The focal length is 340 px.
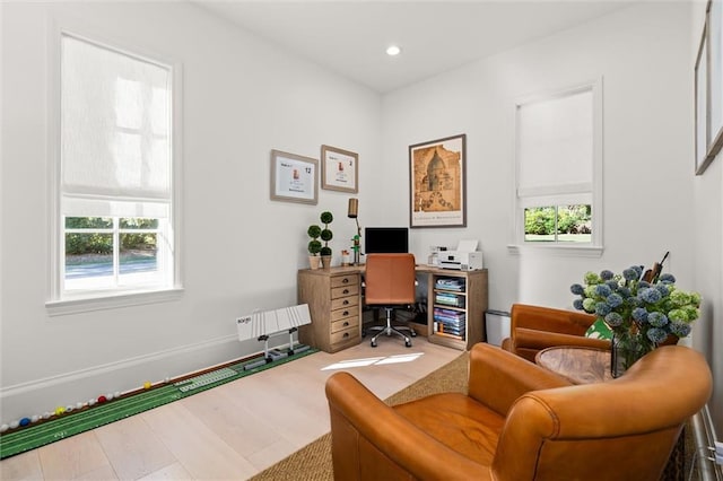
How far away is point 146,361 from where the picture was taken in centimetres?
259

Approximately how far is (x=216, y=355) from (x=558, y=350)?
8.65ft

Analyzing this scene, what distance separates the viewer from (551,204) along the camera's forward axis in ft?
10.9

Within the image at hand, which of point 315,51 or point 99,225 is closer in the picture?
point 99,225

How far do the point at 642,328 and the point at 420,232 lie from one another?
9.95 ft

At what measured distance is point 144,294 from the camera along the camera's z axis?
258cm

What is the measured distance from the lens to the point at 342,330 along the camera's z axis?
136 inches

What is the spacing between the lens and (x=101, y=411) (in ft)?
7.32

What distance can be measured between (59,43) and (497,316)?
4144mm

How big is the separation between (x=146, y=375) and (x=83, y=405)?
1.28ft

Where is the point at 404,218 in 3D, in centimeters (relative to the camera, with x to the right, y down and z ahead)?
(56, -29, 444)

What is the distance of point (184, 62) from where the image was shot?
282cm

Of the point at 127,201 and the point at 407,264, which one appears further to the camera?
the point at 407,264

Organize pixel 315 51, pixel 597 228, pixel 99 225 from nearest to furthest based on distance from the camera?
pixel 99 225, pixel 597 228, pixel 315 51

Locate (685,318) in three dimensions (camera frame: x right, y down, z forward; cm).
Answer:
(116, 28, 122)

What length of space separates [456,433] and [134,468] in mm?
1609

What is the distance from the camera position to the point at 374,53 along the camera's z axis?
3639 millimetres

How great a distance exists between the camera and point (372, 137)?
179 inches

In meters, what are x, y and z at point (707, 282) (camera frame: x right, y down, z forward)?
(1.80, 0.22, 1.78)

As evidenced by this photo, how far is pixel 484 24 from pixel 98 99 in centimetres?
321

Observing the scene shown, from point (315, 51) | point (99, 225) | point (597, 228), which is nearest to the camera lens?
point (99, 225)

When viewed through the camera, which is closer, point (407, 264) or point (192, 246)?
point (192, 246)

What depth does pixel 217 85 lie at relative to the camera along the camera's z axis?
302cm
